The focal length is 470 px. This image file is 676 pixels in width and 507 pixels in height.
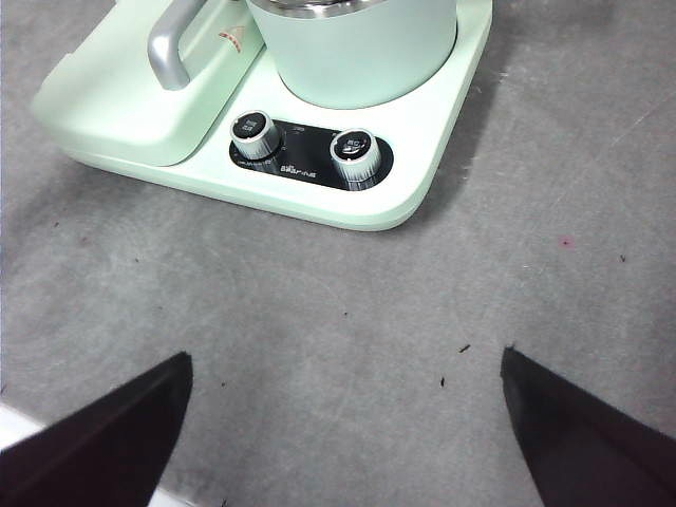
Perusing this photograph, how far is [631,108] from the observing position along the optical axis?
0.39 meters

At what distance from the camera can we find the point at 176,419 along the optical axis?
0.11m

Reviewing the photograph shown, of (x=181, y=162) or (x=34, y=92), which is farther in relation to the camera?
(x=34, y=92)

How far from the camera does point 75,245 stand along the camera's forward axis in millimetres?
443

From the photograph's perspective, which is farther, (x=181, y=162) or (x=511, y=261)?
(x=181, y=162)

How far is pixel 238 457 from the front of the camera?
31.8cm

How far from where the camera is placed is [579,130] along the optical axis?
38.5 centimetres

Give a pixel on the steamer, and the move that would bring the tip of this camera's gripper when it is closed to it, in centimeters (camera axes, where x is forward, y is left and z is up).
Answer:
(354, 53), offset (20.5, -0.4, 16.6)

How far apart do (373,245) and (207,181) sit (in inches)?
5.50

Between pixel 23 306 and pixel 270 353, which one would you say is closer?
pixel 270 353

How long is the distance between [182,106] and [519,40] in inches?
12.19

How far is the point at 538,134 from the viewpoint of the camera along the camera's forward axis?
1.285 ft

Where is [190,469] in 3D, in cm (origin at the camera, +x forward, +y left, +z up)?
(32.1, 10.4, -14.6)

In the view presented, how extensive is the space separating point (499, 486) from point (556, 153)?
0.25 m

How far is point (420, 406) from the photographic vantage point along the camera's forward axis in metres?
0.31

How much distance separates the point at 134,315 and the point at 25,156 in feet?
0.89

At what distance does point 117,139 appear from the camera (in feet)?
1.23

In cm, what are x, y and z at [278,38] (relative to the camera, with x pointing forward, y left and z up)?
(34.3, 4.9, 15.3)
